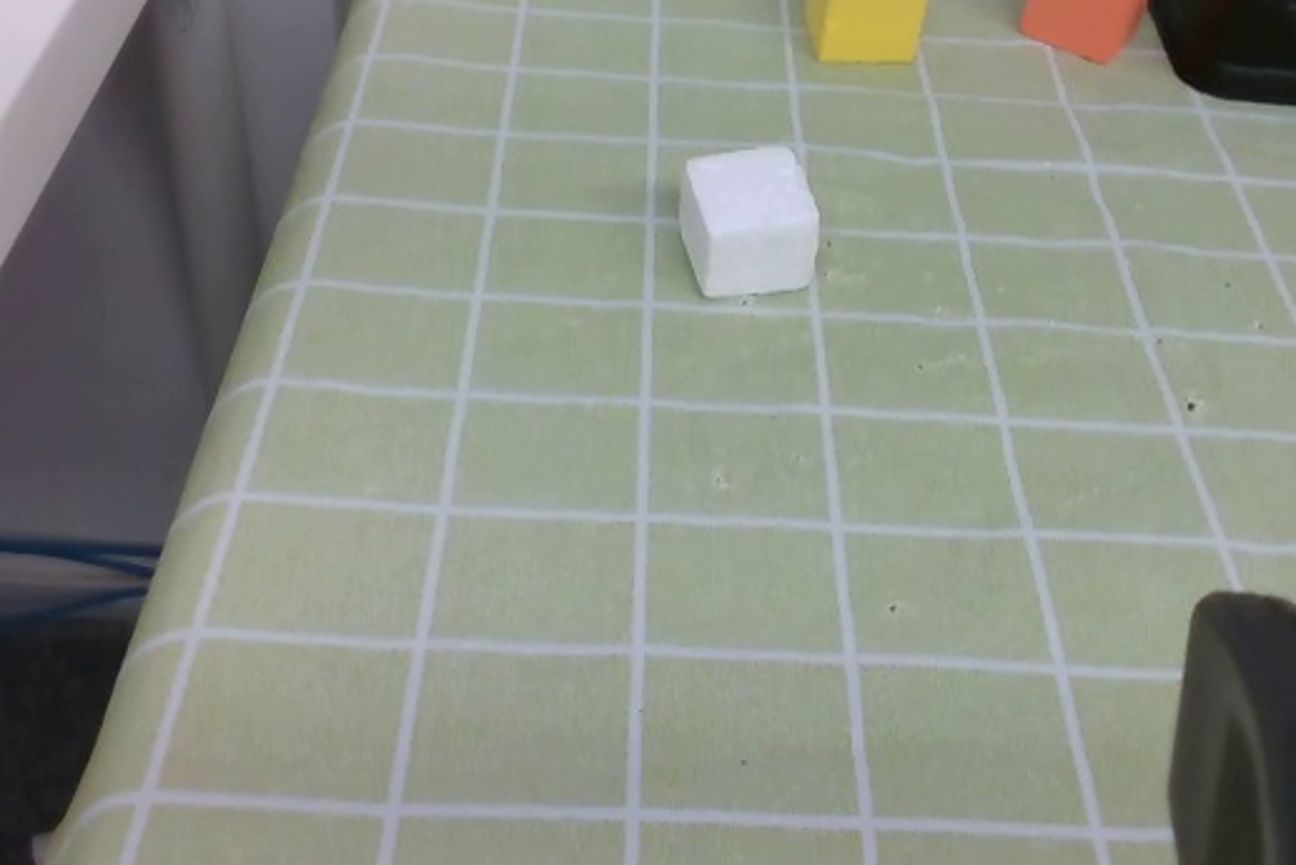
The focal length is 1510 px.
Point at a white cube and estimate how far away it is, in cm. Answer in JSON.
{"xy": [748, 211], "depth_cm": 44.0}
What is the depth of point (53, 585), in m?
1.292
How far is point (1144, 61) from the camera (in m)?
0.585
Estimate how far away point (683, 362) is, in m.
0.430
